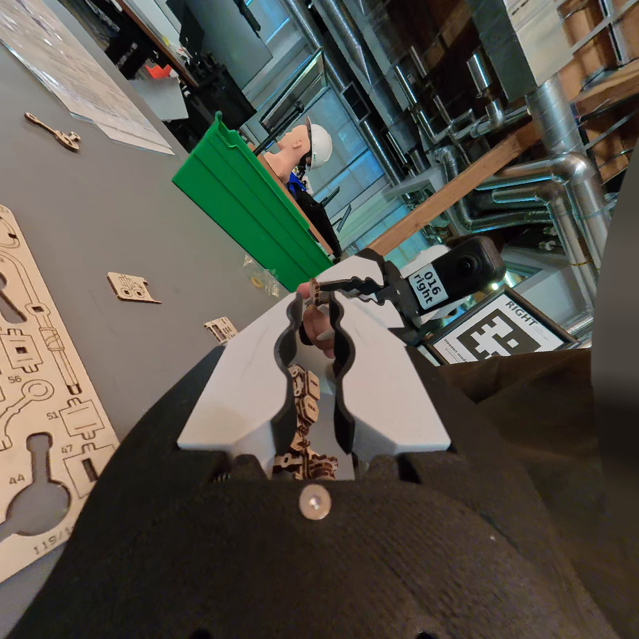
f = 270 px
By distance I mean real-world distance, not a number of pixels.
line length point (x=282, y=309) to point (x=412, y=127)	18.2 ft
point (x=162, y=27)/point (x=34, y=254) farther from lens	Point (x=162, y=27)
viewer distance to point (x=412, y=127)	14.5 ft
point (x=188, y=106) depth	8.4 ft
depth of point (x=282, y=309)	0.4 ft
